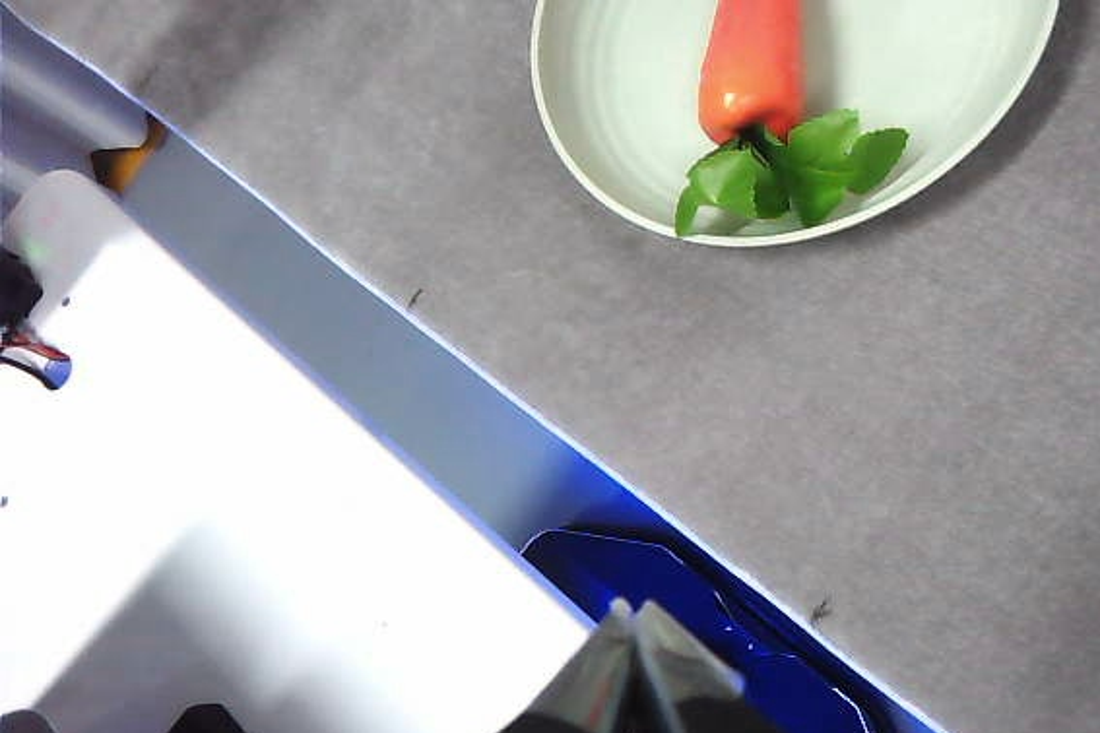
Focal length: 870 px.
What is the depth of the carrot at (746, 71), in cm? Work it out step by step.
True span: about 3.6 cm
Edge pixels: (701, 71), (802, 71)
Apparent span = 802 - 701 = 101 px
Distance from the camera = focal length * true span / apparent span = 870 * 3.6 / 101 = 31.0 cm
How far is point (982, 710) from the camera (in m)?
0.285
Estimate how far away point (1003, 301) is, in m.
0.308
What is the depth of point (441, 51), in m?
0.406
